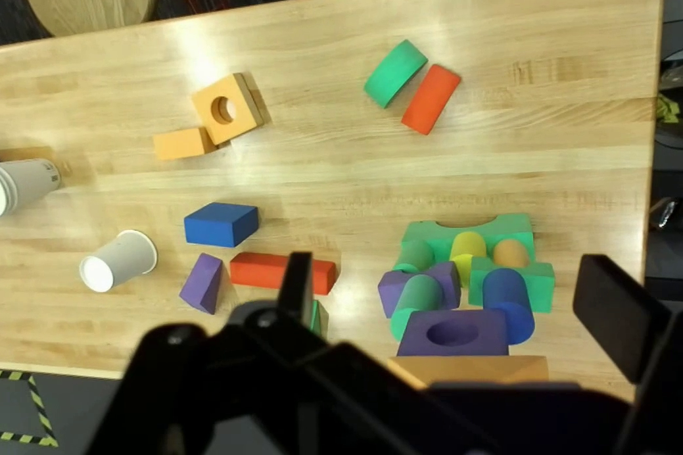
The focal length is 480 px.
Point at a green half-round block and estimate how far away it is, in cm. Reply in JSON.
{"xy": [405, 61], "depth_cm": 56.1}
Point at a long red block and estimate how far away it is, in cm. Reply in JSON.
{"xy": [259, 268], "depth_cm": 69.6}
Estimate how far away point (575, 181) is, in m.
0.585
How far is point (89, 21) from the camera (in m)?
1.029
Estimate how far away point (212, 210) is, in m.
0.698
